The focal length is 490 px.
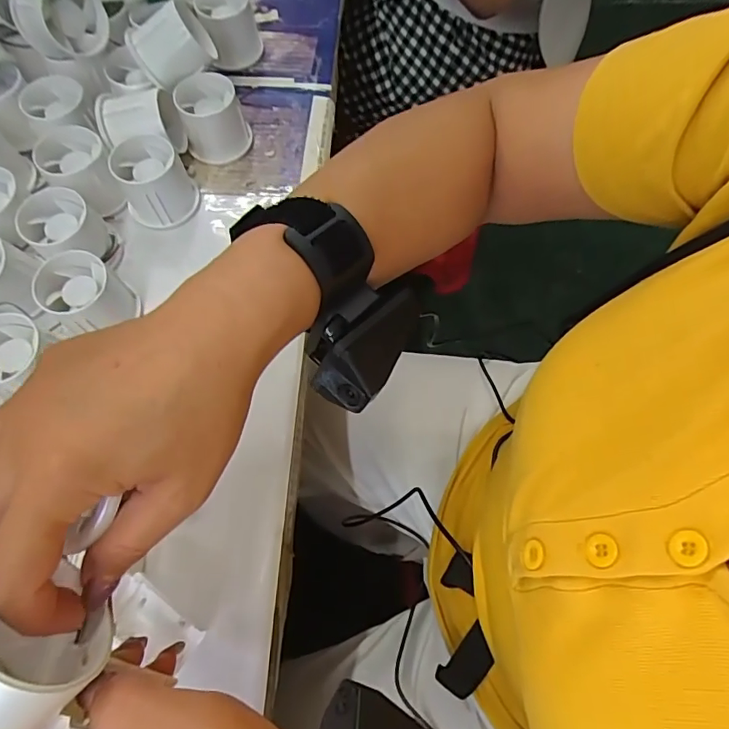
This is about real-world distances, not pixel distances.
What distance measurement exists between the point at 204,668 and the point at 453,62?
29.72 inches

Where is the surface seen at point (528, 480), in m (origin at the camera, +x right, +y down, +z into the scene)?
(0.077, 0.054, 0.230)

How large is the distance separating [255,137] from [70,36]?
0.517 feet

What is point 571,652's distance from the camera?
0.625 ft

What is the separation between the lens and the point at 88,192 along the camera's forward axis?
387mm

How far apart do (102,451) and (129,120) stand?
1.106 ft

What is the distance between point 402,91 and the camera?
27.69 inches

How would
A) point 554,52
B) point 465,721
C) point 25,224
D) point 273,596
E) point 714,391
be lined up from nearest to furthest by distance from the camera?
point 714,391 → point 273,596 → point 25,224 → point 465,721 → point 554,52

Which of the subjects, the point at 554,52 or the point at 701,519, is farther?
the point at 554,52

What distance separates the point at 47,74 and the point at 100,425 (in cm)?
41.4

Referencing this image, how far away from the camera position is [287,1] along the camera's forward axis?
52.1 centimetres

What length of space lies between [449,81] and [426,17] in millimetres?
85

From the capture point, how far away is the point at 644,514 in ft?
0.605

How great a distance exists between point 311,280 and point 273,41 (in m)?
0.422

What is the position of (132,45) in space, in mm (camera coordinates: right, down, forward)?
(-185, -253, 385)

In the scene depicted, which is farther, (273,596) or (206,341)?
(273,596)

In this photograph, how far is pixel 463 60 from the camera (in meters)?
0.682

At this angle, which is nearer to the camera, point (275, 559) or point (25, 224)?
point (275, 559)

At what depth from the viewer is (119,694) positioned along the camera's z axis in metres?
0.176

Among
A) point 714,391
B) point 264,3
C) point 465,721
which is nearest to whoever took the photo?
point 714,391

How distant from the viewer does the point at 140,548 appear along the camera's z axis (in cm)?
18.5

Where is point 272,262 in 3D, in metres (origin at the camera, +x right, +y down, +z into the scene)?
(-0.037, -0.041, 0.194)

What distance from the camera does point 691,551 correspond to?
168 mm
